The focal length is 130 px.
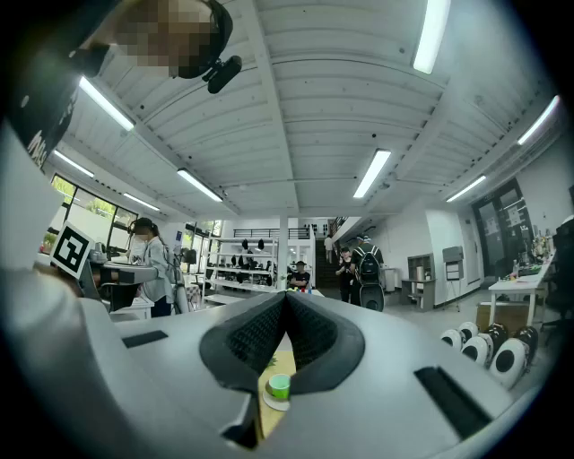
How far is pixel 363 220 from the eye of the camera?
4.086 meters

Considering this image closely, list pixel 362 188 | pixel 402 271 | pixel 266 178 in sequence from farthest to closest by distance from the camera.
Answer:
pixel 402 271
pixel 266 178
pixel 362 188

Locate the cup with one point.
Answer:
(279, 386)

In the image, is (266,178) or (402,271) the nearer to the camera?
(266,178)

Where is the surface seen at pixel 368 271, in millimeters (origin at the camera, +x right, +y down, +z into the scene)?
(1142, 628, 1691)

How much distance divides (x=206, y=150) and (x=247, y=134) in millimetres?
772

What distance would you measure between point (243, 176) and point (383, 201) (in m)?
3.482

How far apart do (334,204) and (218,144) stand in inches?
121.14

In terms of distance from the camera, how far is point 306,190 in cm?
300.9

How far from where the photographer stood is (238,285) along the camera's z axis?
10.029ft

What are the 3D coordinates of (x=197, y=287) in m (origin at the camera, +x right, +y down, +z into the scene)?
(-1.771, 1.205, 2.269)

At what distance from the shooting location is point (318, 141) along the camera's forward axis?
172.6 centimetres

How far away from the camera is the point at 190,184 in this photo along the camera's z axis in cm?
264.1

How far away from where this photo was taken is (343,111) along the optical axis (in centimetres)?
125.4

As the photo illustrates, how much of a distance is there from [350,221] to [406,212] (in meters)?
1.963

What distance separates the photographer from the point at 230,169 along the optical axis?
2.341 meters

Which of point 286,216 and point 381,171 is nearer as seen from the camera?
point 381,171

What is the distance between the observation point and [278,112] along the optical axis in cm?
117.7
